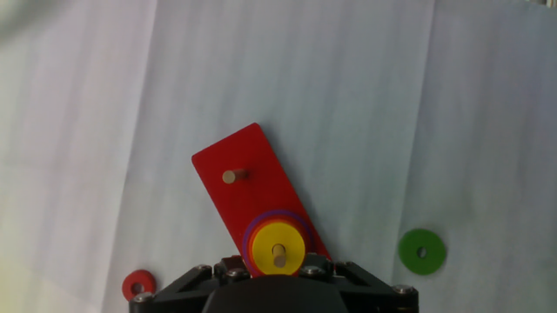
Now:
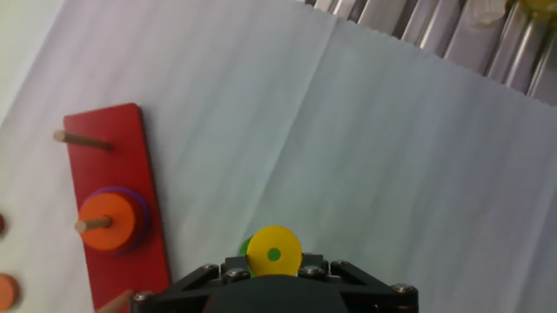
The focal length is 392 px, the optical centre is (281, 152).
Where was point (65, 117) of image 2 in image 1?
[193, 156]
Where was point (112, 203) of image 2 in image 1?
[279, 229]
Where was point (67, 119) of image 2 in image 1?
[195, 157]
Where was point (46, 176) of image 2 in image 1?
[186, 219]
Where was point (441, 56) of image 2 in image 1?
[545, 4]
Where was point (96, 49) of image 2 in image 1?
[198, 79]
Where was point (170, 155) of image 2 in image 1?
[302, 167]
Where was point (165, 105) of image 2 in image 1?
[284, 118]
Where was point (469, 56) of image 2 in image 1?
out of view
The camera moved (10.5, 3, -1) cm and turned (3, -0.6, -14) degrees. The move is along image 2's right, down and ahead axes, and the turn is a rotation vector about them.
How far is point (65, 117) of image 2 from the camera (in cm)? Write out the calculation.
Match in image 1: (193, 156)
Lens distortion: small
Corrected for the turn = (193, 156) rotated by (-3, 0.6, 14) degrees = (196, 155)
Disparity in x = 196 − 65 = 131 px
Pixels from centre = 196 − 281 = -85 px
Depth = (focal length × move right − pixels from centre × move ahead) ÷ disparity = (392 × 10.5 − (-85) × (-1)) ÷ 131 = (4116 − 85) ÷ 131 = 4031 ÷ 131 = 30.8 cm
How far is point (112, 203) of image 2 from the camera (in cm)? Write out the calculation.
Match in image 1: (279, 229)
Lens distortion: small
Corrected for the turn = (279, 229) rotated by (-3, 0.6, 14) degrees = (262, 248)
Disparity in x = 262 − 112 = 150 px
Pixels from centre = 262 − 281 = -19 px
Depth = (focal length × move right − pixels from centre × move ahead) ÷ disparity = (392 × 10.5 − (-19) × (-1)) ÷ 150 = (4116 − 19) ÷ 150 = 4097 ÷ 150 = 27.3 cm
